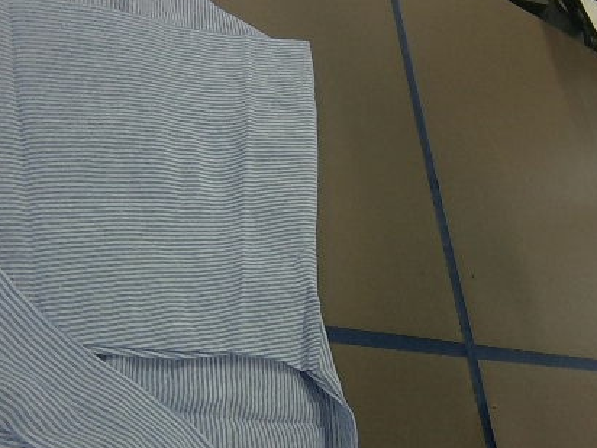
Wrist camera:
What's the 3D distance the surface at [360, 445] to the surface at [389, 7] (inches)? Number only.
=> 14.9
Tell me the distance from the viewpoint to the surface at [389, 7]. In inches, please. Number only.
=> 23.2
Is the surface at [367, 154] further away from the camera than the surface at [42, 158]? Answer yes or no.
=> yes
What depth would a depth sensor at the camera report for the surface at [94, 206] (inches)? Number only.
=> 12.5
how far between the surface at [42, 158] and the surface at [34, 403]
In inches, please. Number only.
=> 4.6
